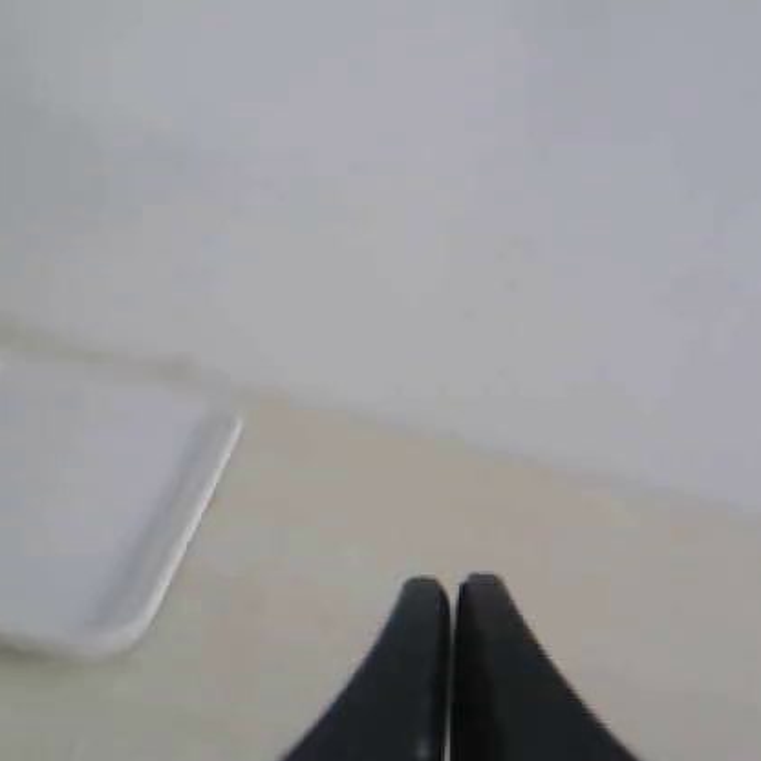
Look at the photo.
Tool tip moves 0.8 meters along its heading. Still short of the tray located at 35,496 afterwards? Write 1 for yes and 0 for no.
0
Gripper needs to go left or right to reach the tray located at 35,496? Reply in plain English.
For the tray located at 35,496, it's left.
